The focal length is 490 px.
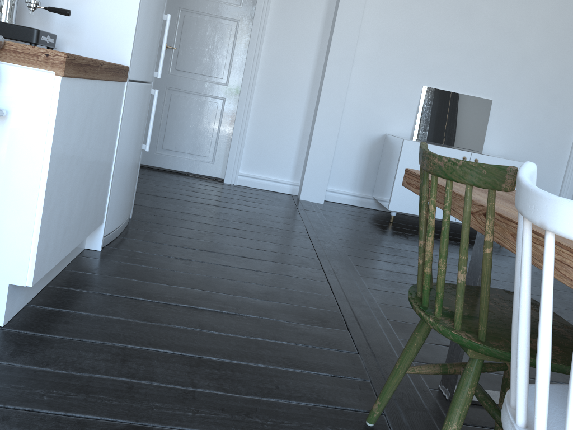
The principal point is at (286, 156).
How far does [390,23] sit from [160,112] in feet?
7.47

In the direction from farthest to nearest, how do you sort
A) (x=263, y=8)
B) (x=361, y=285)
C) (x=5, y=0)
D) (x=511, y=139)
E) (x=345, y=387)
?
(x=511, y=139), (x=263, y=8), (x=361, y=285), (x=5, y=0), (x=345, y=387)

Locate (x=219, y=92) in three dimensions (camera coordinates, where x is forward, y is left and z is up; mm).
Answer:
(4553, 623, 587)

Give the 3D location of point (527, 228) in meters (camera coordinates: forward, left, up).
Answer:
(0.74, -0.36, -0.11)

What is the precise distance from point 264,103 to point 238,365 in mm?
3174

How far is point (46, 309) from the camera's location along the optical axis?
171 centimetres

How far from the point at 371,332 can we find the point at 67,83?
58.4 inches

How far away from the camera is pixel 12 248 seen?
152cm

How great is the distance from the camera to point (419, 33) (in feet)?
15.0

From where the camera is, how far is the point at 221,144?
4615 mm

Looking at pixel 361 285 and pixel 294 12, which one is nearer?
pixel 361 285

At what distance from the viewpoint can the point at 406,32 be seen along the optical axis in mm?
4562

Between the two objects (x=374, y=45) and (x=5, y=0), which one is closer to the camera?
(x=5, y=0)

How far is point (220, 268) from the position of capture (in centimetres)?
241

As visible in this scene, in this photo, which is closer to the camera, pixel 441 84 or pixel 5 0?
pixel 5 0

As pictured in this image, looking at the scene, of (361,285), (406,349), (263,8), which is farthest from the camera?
(263,8)

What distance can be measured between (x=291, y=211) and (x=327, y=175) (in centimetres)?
68

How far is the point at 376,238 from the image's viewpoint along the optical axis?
3619 mm

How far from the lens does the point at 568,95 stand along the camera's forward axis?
476 centimetres

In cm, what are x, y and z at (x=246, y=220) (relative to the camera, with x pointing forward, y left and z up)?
(341, 28, -44)

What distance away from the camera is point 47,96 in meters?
1.47

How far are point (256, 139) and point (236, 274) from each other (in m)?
2.33

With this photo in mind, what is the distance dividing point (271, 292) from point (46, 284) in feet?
3.04
